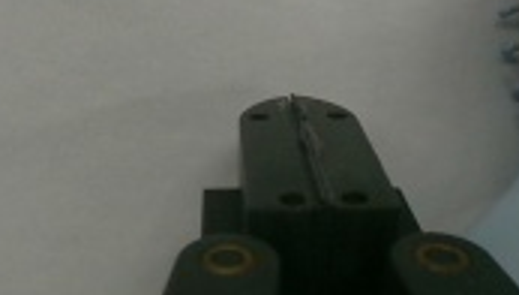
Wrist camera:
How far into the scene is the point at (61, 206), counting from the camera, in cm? ~11.1 cm
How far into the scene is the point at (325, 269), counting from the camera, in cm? ~7.8 cm
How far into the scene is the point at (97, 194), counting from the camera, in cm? ~11.2 cm
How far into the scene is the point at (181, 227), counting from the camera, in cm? ~11.2 cm
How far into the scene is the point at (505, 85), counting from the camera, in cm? ~11.8 cm
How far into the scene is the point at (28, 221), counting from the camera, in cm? ~11.1 cm
